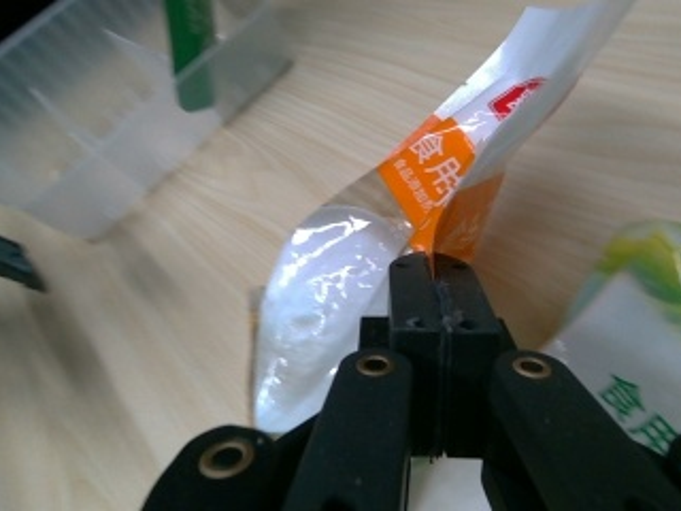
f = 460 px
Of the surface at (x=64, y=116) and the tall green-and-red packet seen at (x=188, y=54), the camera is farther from the surface at (x=64, y=116).
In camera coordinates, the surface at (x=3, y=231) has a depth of 17 inches.
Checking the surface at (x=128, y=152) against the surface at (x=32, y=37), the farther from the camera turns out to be the surface at (x=32, y=37).
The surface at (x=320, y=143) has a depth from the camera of 12 inches.
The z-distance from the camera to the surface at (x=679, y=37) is 9 inches.
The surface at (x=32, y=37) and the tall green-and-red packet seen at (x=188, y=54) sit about 6 inches from each other.
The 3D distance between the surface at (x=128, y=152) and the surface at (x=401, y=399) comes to 12 inches.
